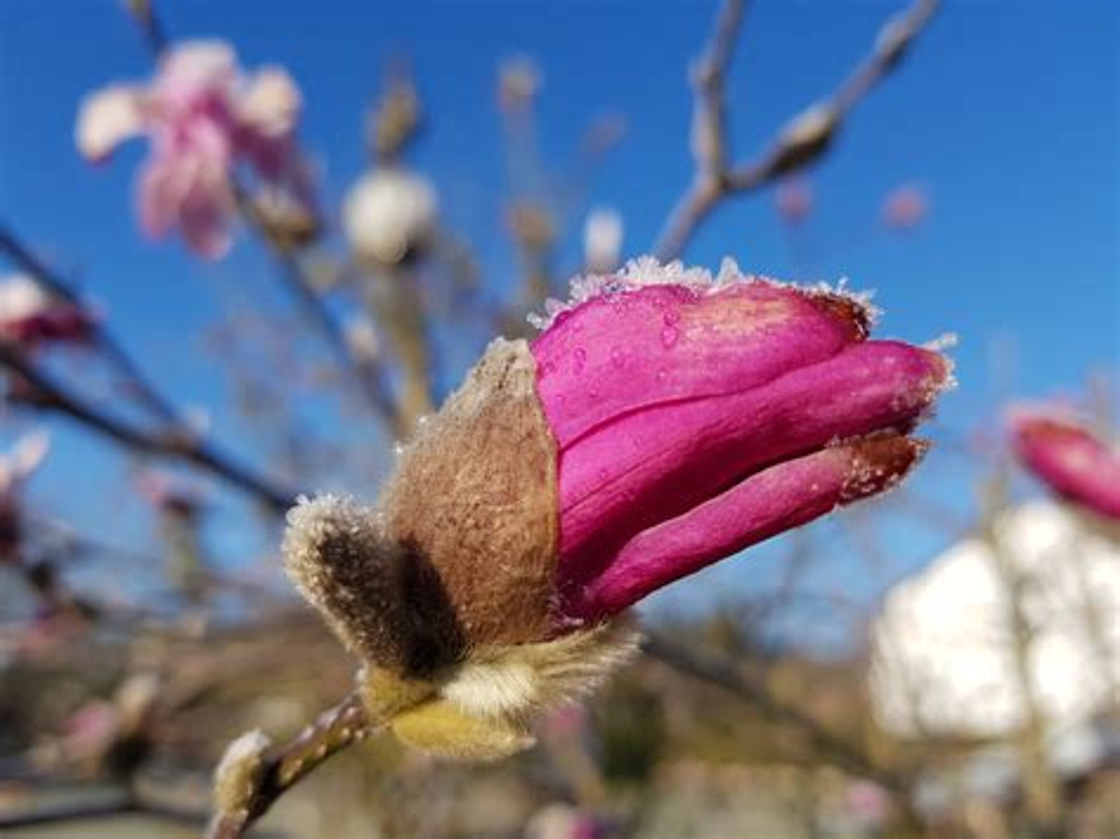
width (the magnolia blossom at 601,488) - 2.0 centimetres
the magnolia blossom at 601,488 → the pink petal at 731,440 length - 0.9 centimetres
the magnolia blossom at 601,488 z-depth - 13.1 centimetres
